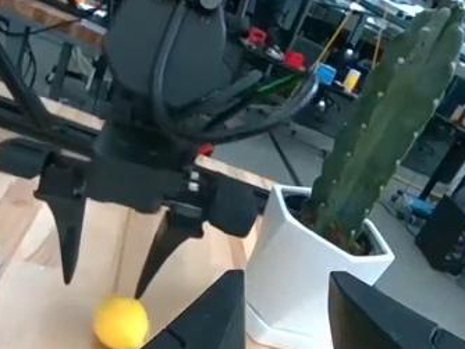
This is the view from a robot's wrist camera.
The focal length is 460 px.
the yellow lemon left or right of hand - left
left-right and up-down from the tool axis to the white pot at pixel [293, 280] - right 0.026 meters, down 0.164 meters
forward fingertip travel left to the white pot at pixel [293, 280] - 0.300 meters
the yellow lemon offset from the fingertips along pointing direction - 0.214 meters
